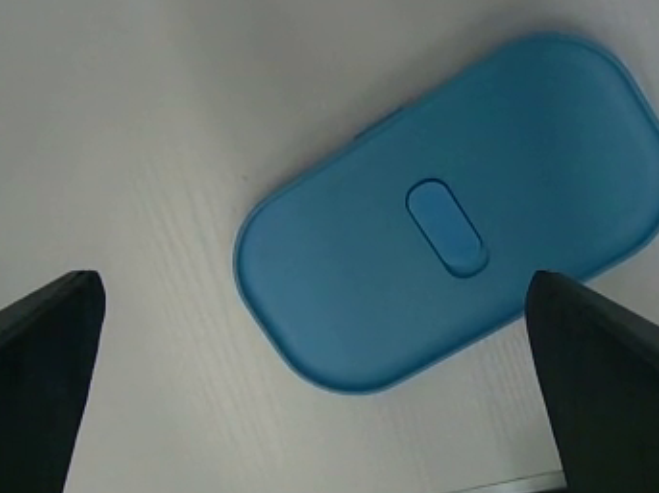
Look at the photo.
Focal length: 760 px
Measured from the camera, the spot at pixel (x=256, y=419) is 36.6 centimetres away.
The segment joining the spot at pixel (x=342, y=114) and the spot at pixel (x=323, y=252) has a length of 6.1 centimetres.
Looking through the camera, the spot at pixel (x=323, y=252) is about 33.3 centimetres away.
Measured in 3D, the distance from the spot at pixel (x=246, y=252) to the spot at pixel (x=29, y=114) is 11.9 centimetres.
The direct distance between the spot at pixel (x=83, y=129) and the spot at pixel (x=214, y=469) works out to 17.6 centimetres.
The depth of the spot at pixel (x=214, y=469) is 37.7 centimetres.
